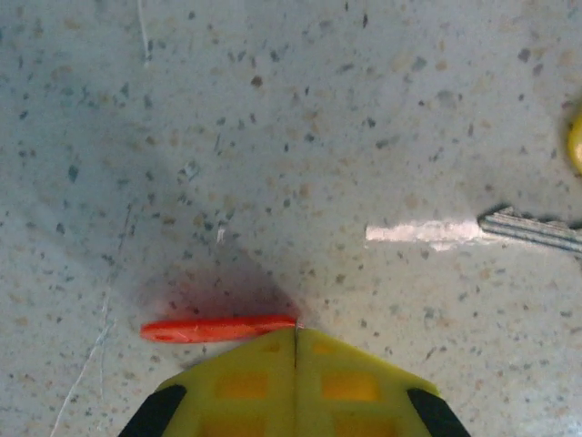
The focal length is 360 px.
Where in the image do you see the bare metal key blade, and how far from the camera (in cm)?
Answer:
(532,228), 9 cm
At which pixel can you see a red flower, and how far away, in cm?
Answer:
Can't see any red flower
